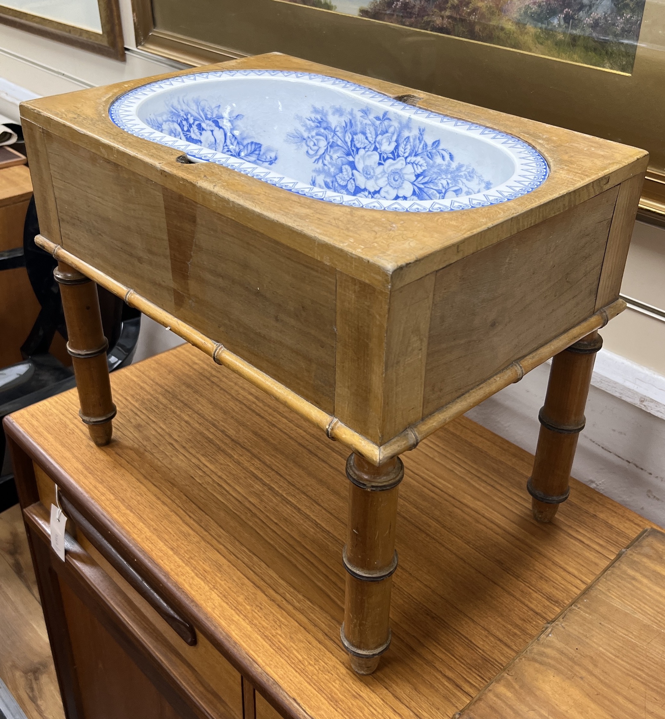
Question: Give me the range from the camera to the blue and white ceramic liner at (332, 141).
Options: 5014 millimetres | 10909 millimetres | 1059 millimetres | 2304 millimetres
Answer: 1059 millimetres

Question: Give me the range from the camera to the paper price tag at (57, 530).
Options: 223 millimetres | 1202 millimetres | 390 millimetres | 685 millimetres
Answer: 1202 millimetres

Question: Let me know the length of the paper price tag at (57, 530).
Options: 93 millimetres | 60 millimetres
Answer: 60 millimetres

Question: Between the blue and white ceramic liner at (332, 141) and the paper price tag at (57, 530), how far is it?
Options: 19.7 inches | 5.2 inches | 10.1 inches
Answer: 19.7 inches

